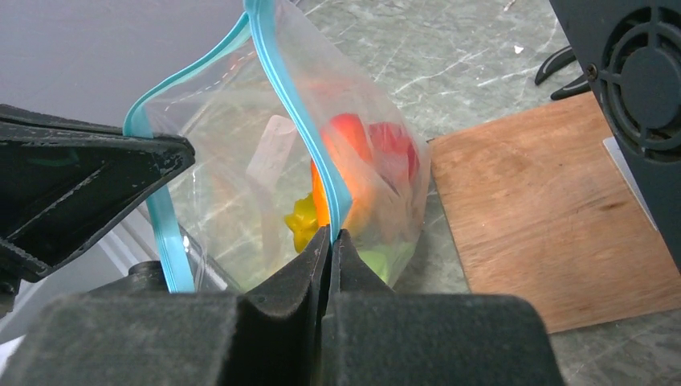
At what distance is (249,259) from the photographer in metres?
0.420

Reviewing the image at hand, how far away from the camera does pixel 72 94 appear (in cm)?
43.0

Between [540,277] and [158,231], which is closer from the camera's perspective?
[158,231]

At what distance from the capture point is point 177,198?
1.549 feet

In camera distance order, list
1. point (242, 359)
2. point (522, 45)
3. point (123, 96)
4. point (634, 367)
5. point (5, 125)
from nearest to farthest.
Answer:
point (242, 359) < point (5, 125) < point (634, 367) < point (522, 45) < point (123, 96)

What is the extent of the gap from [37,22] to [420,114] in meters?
0.437

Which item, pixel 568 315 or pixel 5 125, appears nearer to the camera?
pixel 5 125

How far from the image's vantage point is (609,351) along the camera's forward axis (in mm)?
300

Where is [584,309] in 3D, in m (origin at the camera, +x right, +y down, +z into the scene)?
(0.210, 0.104, 0.305)

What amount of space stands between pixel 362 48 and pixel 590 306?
1.325ft

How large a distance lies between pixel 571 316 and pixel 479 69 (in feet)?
0.957

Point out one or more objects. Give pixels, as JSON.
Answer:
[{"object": "white label", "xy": [271, 157]}]

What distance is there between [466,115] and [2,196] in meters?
0.404

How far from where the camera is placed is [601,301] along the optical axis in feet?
0.996

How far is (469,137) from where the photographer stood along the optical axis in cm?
38.9

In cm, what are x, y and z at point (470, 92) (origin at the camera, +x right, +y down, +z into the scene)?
(15.0, -12.1, 42.2)

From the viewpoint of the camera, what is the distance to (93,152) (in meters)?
0.155

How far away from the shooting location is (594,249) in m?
0.318
